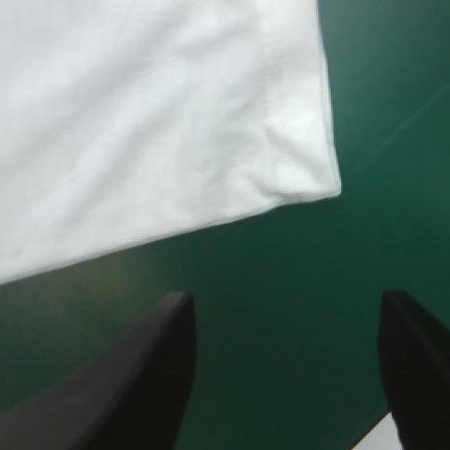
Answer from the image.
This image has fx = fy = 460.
From the hand's current position, the creased white T-shirt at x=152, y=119 is to the left.
To bring the jaws onto the creased white T-shirt vertically in the wrist view, the gripper should travel 4.3 centimetres up.
The creased white T-shirt lies at roughly 15.5 centimetres from the camera.
